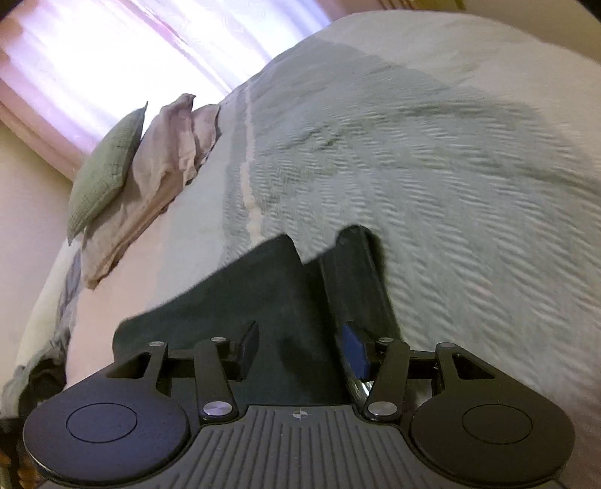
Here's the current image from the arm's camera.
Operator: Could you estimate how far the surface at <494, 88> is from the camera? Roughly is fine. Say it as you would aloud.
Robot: Nineteen centimetres
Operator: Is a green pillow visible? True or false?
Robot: True
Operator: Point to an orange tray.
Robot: Not in this picture
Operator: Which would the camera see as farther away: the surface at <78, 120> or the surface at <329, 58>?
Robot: The surface at <78, 120>
